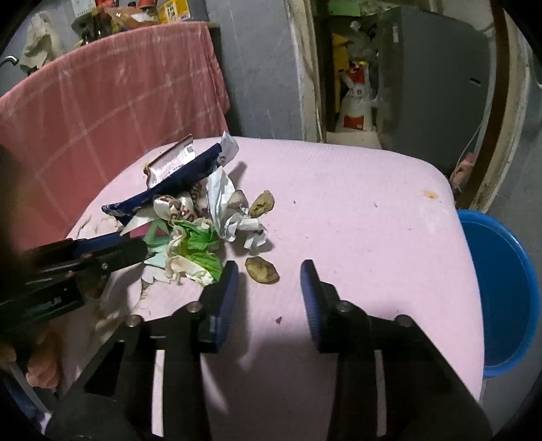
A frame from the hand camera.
Would a robot that picked up the brown scrap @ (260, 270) and carried it to the pink checked cloth @ (128, 94) need to move it farther from the camera or closer to the camera?
A: farther
B: closer
-> A
Left or right: which way does the pink checked cloth @ (128, 94) travel to reach the brown scrap in this shot?
A: left
B: right
-> B
In the image, to move the pink checked cloth @ (128, 94) to the brown scrap, is the direction down or up?
A: down
B: up
-> A
